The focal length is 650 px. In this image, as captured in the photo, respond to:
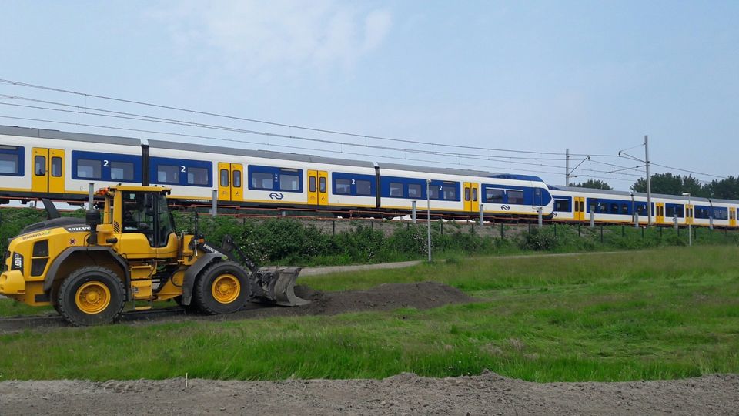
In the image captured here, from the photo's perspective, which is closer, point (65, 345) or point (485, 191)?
point (65, 345)

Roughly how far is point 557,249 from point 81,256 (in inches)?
1139

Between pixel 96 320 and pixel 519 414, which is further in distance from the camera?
pixel 96 320

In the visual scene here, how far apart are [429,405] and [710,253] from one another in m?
27.7

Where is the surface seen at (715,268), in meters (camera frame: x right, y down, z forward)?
(12.72, 2.22, 23.75)

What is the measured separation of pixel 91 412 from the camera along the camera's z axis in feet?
20.4

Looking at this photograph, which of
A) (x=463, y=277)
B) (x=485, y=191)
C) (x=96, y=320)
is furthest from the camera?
(x=485, y=191)

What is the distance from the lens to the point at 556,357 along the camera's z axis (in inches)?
353

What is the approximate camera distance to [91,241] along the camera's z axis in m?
13.0

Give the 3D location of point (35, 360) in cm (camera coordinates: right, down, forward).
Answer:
(-452, 206, 874)

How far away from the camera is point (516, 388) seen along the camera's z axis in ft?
23.0

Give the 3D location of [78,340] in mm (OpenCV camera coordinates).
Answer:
(-4697, 2134, 10445)

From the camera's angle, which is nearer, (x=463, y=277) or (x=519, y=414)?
(x=519, y=414)

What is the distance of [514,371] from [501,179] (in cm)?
3301

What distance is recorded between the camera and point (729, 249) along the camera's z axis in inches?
1309

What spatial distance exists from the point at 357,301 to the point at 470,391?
8504mm

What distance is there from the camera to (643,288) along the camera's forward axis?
18.6 m

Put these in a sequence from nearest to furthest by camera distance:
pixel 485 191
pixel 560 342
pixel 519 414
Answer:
pixel 519 414
pixel 560 342
pixel 485 191

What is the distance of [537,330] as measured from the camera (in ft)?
38.1

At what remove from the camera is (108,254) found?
1331 centimetres

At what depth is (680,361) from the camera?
882 cm

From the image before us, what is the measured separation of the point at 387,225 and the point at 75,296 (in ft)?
65.6

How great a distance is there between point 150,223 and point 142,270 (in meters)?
0.99
